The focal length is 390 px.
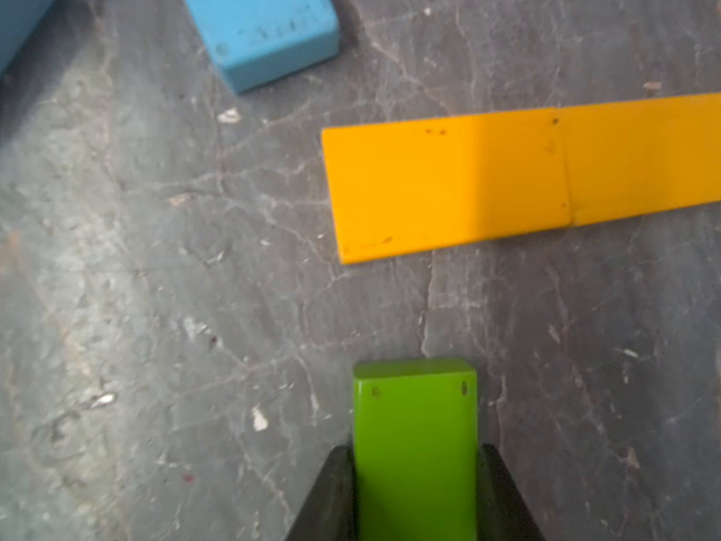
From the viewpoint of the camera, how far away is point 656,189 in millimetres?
96

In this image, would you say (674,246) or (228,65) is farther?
(674,246)

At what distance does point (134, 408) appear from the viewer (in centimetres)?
10.1

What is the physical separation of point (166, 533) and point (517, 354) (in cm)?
9.9

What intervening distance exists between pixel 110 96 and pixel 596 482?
165mm

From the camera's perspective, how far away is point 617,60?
0.355ft

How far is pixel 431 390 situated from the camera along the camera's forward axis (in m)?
0.09

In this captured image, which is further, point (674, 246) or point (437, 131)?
point (674, 246)

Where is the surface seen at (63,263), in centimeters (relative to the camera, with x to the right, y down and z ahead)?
(-6.6, -0.2, 9.9)

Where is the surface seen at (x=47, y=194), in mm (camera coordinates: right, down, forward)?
(-69, -16, 98)

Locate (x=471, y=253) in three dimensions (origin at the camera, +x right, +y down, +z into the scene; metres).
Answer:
(0.032, -0.005, 0.106)

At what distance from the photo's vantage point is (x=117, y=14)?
9.8cm

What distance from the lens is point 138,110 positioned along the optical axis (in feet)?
0.33

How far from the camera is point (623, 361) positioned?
4.39 inches

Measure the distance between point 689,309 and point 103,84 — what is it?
0.578ft

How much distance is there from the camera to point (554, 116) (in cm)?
9.2

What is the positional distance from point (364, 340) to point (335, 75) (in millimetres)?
66

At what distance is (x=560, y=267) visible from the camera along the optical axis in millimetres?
109

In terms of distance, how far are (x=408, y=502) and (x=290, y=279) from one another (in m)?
0.06

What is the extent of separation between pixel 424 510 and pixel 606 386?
0.227 ft
